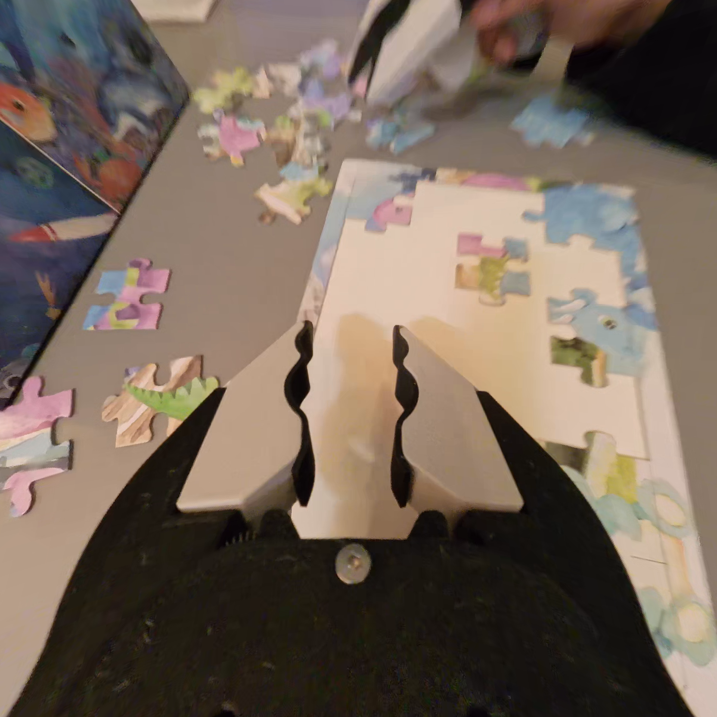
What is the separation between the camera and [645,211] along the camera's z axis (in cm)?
21.6

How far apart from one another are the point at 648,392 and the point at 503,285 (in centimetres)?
9.9

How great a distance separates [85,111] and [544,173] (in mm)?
329

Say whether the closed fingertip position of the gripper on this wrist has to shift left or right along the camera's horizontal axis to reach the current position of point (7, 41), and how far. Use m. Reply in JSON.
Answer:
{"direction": "left", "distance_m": 0.196}

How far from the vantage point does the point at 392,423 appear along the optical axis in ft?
0.541

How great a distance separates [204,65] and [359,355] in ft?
1.120

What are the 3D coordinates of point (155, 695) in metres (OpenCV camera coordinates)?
(-0.025, 0.042, 0.038)

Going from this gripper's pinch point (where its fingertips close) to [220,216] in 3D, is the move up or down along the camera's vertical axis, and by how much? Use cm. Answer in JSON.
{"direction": "up", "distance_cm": 9.1}

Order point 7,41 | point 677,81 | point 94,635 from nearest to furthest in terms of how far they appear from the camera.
point 94,635
point 7,41
point 677,81

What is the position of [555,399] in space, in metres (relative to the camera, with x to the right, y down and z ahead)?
(0.110, 0.023, 0.168)

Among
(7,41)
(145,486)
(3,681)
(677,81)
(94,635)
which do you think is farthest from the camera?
(677,81)

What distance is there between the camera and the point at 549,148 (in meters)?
0.241

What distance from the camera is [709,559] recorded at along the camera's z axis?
0.138 metres

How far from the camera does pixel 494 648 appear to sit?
4.2 cm

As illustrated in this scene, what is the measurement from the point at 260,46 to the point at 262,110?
0.103 metres

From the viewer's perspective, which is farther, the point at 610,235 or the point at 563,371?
the point at 610,235

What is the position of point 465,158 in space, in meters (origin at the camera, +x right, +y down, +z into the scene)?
(0.085, -0.159, 0.239)

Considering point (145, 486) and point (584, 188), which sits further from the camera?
point (584, 188)

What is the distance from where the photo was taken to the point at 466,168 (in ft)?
0.772

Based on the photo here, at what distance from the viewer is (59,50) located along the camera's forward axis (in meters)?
0.189

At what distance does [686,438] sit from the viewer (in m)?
0.159

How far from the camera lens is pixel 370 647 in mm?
42

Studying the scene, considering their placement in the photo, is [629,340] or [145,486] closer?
[145,486]

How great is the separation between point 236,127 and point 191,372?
223 mm

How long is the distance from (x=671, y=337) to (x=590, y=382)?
0.062 metres

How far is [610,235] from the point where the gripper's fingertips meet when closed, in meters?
0.197

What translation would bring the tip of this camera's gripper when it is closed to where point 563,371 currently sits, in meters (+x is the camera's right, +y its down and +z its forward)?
(0.118, 0.022, 0.021)
